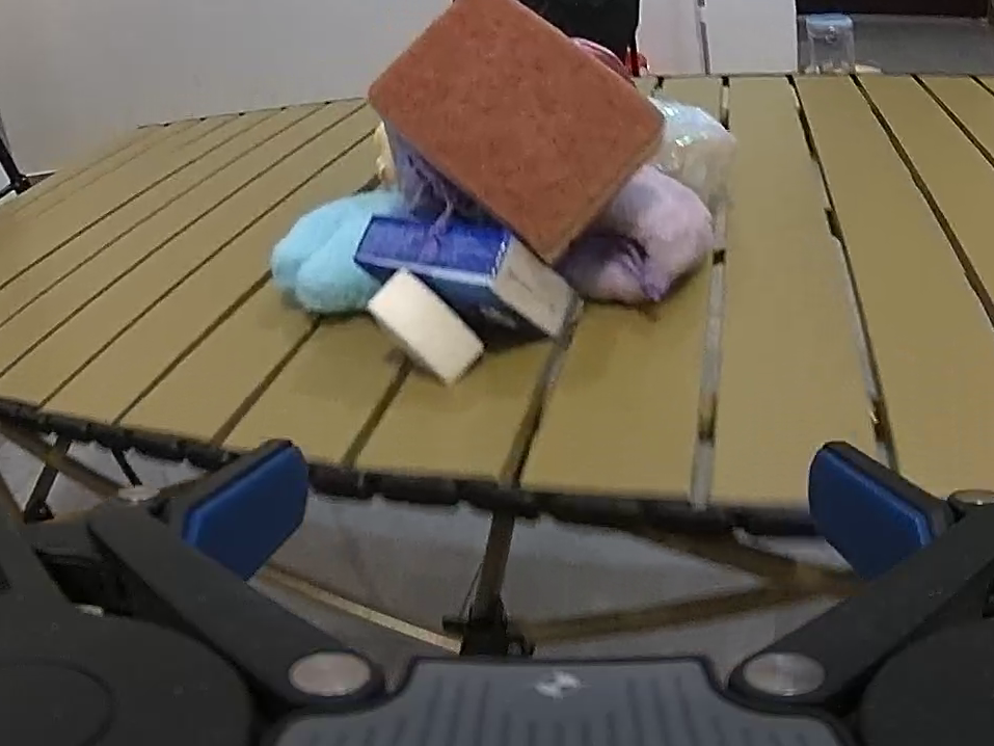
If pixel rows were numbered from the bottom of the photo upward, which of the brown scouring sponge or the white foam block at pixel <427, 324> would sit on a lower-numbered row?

the white foam block

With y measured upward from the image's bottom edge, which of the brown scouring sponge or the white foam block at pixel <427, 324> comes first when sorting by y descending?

the brown scouring sponge

